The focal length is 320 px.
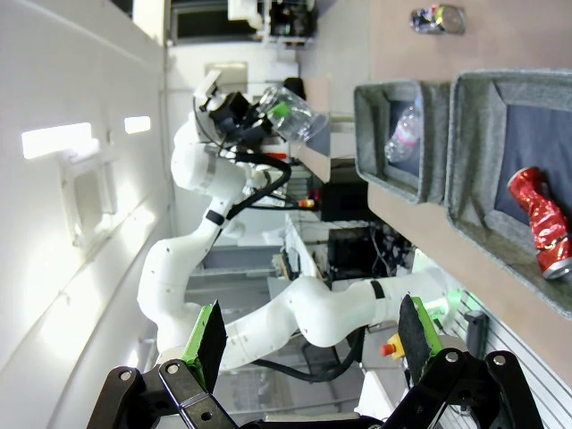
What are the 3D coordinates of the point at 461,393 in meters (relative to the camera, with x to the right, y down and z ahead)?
(0.060, 0.060, 0.091)

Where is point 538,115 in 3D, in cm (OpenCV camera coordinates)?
(31.2, -13.1, 30.8)

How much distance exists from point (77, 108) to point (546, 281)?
307.6 cm

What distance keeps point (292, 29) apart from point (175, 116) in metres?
2.599

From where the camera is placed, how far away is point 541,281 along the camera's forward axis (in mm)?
280

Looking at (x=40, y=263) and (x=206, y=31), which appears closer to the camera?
(x=40, y=263)

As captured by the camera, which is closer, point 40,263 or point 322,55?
point 40,263

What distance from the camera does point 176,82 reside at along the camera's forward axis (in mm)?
5086

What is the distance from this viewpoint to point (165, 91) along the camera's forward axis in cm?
510.1

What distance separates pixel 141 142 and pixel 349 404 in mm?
4070

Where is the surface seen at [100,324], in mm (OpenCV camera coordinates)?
(-1699, 938, 2482)

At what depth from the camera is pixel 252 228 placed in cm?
273.2

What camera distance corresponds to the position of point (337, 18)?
3023 millimetres

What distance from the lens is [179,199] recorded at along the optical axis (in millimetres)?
5668

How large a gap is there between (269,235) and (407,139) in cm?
222.8

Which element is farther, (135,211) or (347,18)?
(135,211)

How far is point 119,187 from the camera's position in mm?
3241

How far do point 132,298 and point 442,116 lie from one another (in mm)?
3697

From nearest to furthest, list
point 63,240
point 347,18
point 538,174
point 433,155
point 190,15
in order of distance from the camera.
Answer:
point 538,174, point 433,155, point 63,240, point 347,18, point 190,15

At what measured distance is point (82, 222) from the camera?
2362mm

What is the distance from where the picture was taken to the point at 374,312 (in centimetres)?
74.7

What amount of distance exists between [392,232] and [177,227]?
4.454 meters

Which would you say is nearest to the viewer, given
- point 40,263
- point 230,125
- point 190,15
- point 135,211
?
point 230,125
